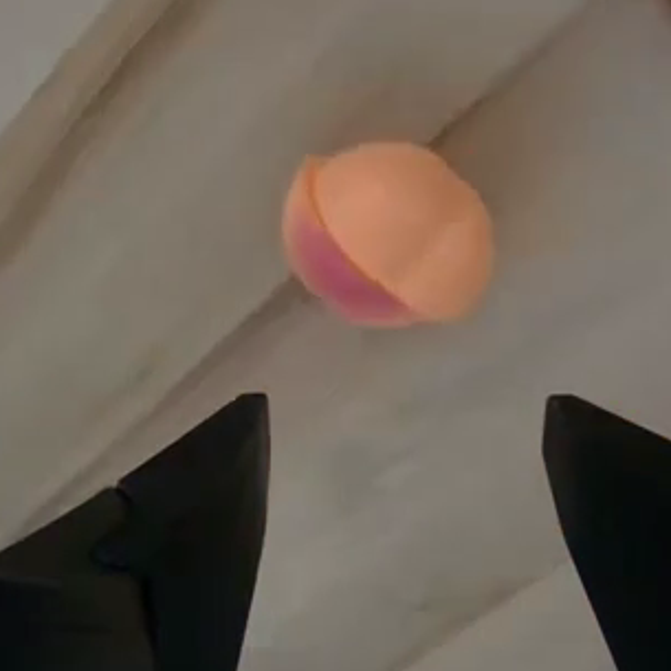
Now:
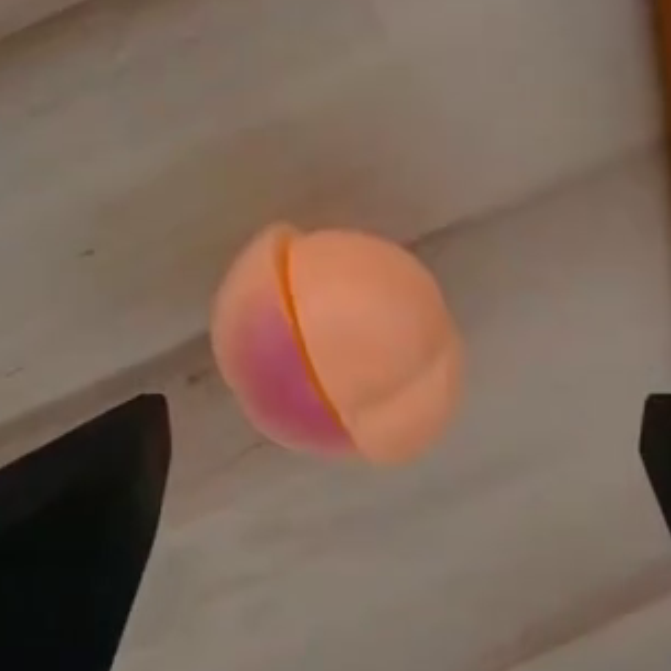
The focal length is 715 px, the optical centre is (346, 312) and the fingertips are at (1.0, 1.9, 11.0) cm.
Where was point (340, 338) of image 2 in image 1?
[363, 229]
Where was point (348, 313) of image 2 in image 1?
[362, 209]
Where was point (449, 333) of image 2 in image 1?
[466, 198]
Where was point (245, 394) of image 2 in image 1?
[320, 294]
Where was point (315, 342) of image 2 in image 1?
[345, 237]
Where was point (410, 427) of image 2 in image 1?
[450, 283]
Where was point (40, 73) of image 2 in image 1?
[126, 114]
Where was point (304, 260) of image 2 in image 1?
[325, 180]
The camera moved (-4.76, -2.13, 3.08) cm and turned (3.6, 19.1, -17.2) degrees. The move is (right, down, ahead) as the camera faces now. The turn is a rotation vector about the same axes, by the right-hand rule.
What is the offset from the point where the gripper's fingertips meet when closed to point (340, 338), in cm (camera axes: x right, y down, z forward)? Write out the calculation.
Same point in image 1: (363, 229)
Lens distortion: small
Without the rotation = (363, 229) rotated by (-3.6, -19.1, 17.2) degrees = (140, 244)
Parallax in x = 140 − 340 = -200 px
Pixels from centre = 140 − 346 = -206 px
Depth = (focal length × move right − pixels from centre × move ahead) / parallax = (715 × (-4.76) − (-206) × 3.08) / (-200) = (-3403.4 − (-634.48)) / (-200) = -2768.92 / (-200) = 13.8 cm
Right of the camera = (x − centre x) × depth / focal length = (340 − 346) × 13.8 / 715 = -0.1 cm
Down from the camera = (y − centre y) × depth / focal length = (338 − 312) × 13.8 / 715 = 0.5 cm
Offset = (right, down, depth) − fingertips = (-0.1, 0.5, 13.8) − (1.0, 1.9, 11.0) = (-1.1, -1.4, 2.8) cm
Between the fingers? no
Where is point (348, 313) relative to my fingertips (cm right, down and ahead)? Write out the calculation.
Same point in image 1: (362, 209)
Lens distortion: small
Without the rotation = (362, 209) rotated by (-3.6, -19.1, 17.2) degrees = (146, 224)
Parallax in x = 146 − 348 = -202 px
Pixels from centre = 146 − 346 = -200 px
Depth = (focal length × move right − pixels from centre × move ahead) / parallax = (715 × (-4.76) − (-200) × 3.08) / (-202) = (-3403.4 − (-616)) / (-202) = -2787.4 / (-202) = 13.8 cm
Right of the camera = (x − centre x) × depth / focal length = (348 − 346) × 13.8 / 715 = 0.0 cm
Down from the camera = (y − centre y) × depth / focal length = (313 − 312) × 13.8 / 715 = 0.0 cm
Offset = (right, down, depth) − fingertips = (0.0, 0.0, 13.8) − (1.0, 1.9, 11.0) = (-1.0, -1.9, 2.8) cm
Between the fingers? no
